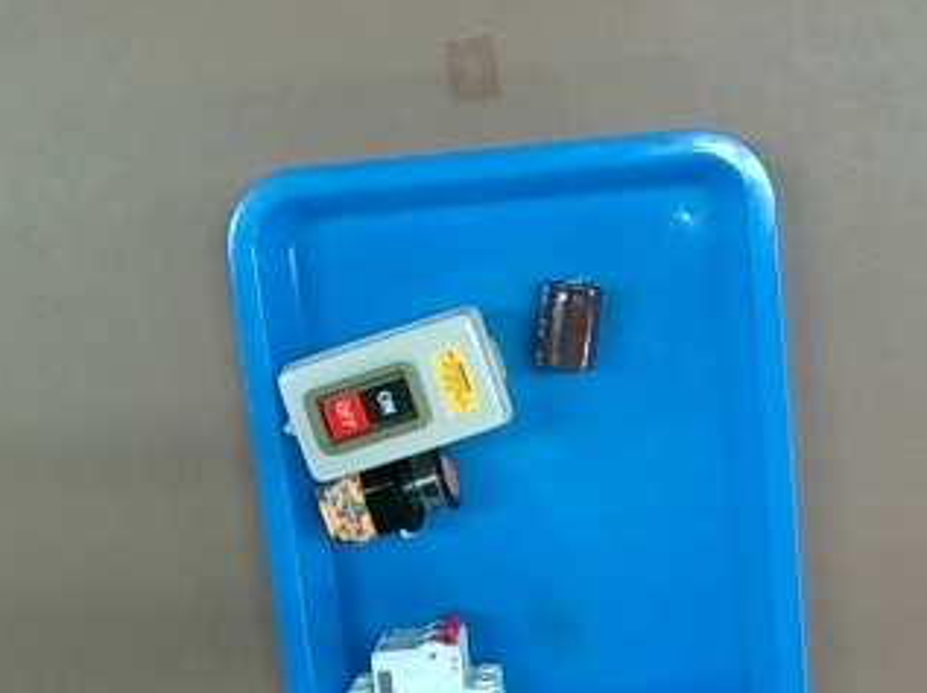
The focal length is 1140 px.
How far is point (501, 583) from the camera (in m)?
0.600
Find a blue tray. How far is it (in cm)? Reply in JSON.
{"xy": [615, 559], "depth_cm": 59.7}
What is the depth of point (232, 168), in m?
0.566
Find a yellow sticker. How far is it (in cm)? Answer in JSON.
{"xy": [451, 369], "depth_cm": 52.8}
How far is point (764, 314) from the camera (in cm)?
54.7
